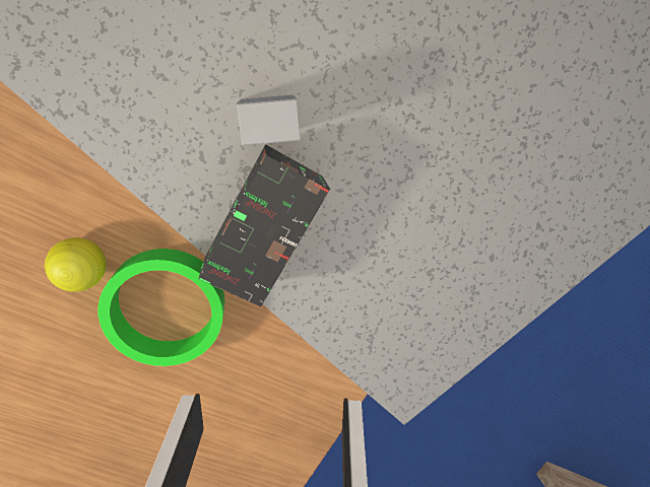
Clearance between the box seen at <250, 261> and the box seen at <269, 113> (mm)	8 millimeters
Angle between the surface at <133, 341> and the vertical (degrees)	0 degrees
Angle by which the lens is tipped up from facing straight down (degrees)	21 degrees
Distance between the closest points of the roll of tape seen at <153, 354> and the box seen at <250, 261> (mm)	5 millimeters
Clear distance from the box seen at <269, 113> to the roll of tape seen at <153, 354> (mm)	105 millimeters
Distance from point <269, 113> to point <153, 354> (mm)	217 millimeters
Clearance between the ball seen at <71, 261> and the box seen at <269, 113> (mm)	136 millimeters
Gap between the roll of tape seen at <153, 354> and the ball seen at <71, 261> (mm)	5 millimeters
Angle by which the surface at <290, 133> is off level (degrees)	0 degrees
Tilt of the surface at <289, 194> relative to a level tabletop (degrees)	0 degrees
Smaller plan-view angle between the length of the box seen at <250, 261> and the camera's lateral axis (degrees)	60 degrees
